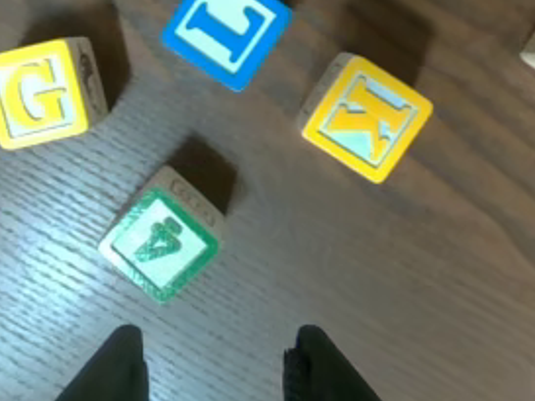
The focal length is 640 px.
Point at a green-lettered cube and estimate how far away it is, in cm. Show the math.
Pixel: (163, 237)
Endpoints: (130, 279), (201, 196)
Size in pixels = √((201 - 130)² + (279 - 196)²) = 109 px
Actual size ≈ 3.7 cm
Depth = focal length × actual size / size in pixels = 640 × 3.7 / 109 = 21.7 cm
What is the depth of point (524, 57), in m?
0.22
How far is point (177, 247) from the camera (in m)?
0.21
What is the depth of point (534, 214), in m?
0.23
